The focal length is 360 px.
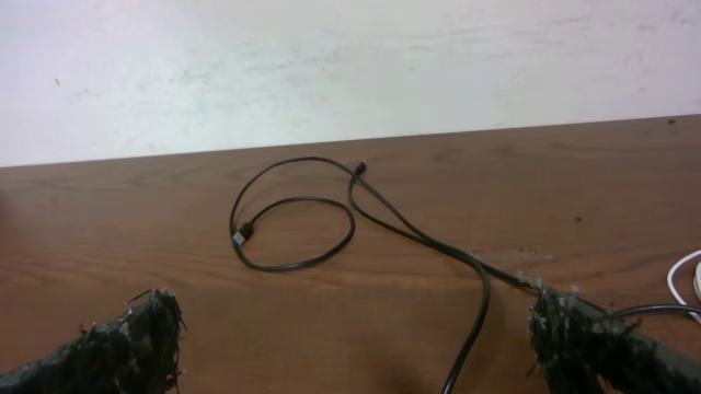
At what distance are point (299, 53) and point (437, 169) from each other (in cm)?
27.6

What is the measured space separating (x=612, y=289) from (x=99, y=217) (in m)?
0.63

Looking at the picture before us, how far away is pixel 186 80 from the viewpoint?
23.72 inches

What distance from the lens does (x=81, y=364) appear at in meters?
0.06

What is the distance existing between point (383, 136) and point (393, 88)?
0.271ft

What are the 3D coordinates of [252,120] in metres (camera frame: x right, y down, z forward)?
(-0.167, -0.131, 0.624)

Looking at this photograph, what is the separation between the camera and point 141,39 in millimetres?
579

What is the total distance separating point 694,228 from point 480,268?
205 millimetres

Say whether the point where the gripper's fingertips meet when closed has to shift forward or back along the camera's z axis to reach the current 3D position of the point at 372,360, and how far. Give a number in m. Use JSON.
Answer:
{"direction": "forward", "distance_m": 0.169}

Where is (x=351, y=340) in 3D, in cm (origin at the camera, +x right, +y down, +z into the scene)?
(0.3, 11.5, 28.1)

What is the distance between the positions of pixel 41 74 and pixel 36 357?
569 millimetres

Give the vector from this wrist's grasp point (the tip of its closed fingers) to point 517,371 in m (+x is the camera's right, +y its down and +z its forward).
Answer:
(0.116, 0.085, 0.145)

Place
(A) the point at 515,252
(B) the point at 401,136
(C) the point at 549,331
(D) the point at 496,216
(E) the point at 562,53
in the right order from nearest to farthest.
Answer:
(C) the point at 549,331 < (A) the point at 515,252 < (D) the point at 496,216 < (E) the point at 562,53 < (B) the point at 401,136

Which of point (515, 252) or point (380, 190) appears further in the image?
point (380, 190)

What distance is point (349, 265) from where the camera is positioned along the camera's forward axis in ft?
1.17

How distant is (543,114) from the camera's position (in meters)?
0.54

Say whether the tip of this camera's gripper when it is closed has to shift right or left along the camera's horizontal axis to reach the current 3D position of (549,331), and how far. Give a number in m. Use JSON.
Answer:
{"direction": "right", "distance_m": 0.050}

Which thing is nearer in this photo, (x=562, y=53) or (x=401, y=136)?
(x=562, y=53)

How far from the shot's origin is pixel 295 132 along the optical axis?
622mm

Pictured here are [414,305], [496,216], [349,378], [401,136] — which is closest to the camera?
[349,378]

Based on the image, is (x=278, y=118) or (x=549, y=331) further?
(x=278, y=118)

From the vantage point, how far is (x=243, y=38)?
21.67 inches

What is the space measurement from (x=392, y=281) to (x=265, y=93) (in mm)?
405

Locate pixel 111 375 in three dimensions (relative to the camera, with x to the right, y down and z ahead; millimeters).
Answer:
(-46, 35, 69)

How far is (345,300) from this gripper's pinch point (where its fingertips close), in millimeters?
231

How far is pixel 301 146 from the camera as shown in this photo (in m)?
0.63

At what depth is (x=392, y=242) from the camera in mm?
376
